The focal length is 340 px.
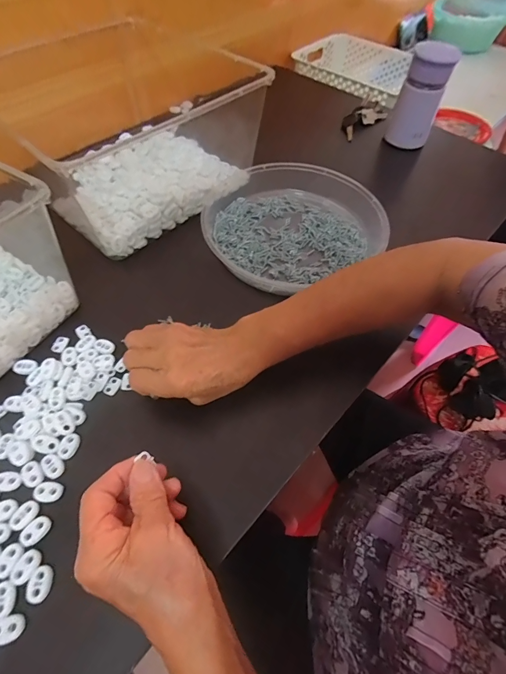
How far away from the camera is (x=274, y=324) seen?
0.303 metres

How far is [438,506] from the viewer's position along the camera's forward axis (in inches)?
10.70

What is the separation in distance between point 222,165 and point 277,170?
10.0cm

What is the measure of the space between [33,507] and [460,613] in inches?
12.79

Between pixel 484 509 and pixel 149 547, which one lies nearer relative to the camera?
pixel 149 547

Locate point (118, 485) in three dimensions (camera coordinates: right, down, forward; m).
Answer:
(-0.095, 0.106, 0.243)

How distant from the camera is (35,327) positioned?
1.189 feet

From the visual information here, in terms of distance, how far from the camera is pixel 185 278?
17.67 inches

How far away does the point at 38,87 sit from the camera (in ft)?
1.868

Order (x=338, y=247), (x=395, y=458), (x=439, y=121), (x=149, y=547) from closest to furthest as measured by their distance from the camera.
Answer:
(x=149, y=547), (x=395, y=458), (x=338, y=247), (x=439, y=121)

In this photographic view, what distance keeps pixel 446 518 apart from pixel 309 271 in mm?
290

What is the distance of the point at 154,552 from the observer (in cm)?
20.2

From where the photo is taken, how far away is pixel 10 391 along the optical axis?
0.337 m

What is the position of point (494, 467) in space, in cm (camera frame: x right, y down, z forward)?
(17.8, 9.6, 25.3)

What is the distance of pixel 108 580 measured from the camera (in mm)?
194

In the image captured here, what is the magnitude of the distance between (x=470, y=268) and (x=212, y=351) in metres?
0.223

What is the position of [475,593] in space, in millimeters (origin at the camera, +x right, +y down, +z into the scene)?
(146, 168, 225)

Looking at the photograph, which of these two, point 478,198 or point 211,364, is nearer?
point 211,364

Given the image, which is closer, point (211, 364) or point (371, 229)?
point (211, 364)

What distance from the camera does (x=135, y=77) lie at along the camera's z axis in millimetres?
605

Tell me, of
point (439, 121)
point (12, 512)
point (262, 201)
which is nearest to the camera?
point (12, 512)

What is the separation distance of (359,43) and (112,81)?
0.656 m

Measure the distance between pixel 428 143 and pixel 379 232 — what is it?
32.9cm
